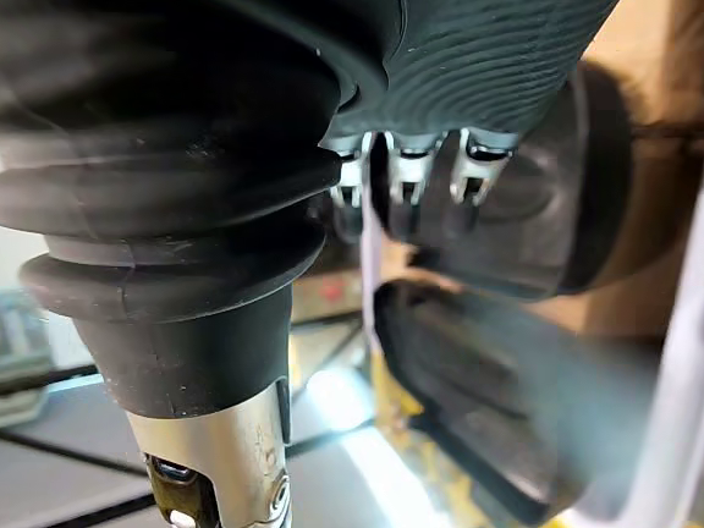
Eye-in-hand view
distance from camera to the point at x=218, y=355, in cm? Estimated at 7.2 cm.
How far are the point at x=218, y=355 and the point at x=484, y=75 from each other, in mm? 82 mm
